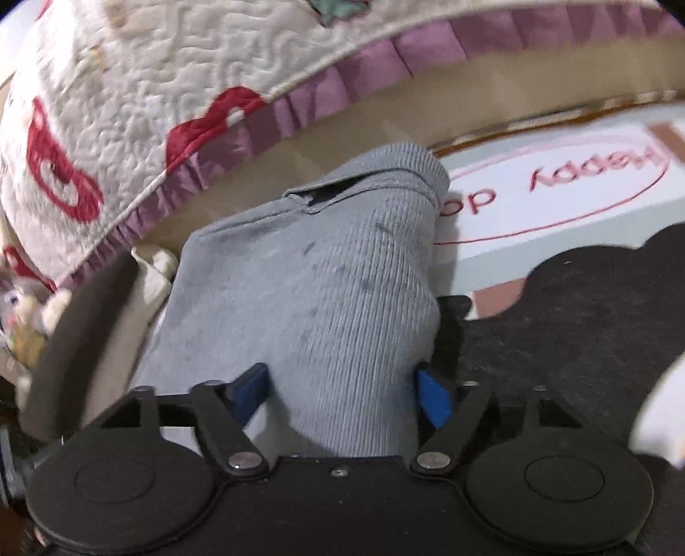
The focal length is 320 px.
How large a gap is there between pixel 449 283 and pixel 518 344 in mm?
66

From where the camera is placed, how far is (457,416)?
0.072 m

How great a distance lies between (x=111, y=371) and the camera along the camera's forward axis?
0.357 meters

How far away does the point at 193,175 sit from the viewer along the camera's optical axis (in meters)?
0.347

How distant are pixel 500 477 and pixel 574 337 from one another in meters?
0.130

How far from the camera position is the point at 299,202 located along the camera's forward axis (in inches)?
8.31

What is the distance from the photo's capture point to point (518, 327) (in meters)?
0.159

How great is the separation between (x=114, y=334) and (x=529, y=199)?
1.691 ft

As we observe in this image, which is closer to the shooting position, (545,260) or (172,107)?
(545,260)

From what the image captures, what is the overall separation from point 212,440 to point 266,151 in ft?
1.082

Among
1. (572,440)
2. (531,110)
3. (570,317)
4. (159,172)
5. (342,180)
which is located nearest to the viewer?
(572,440)

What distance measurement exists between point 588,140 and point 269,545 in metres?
0.334

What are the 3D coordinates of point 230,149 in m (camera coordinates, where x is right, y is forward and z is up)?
(-0.120, 0.313, 0.163)

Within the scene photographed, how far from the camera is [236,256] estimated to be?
8.90 inches

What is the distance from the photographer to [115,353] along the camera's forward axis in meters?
0.371

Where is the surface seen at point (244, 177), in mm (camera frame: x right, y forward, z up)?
(-115, 355, 143)

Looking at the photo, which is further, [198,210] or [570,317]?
[198,210]

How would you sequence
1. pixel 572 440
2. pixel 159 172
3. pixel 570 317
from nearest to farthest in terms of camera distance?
pixel 572 440
pixel 570 317
pixel 159 172

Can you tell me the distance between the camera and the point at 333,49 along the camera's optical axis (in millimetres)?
226

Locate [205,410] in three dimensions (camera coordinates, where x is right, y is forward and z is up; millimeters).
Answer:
(-35, 75, -30)

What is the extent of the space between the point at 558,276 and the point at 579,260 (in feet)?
0.064

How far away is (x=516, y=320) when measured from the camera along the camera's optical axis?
16.2 cm

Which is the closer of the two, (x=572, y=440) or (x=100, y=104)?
(x=572, y=440)
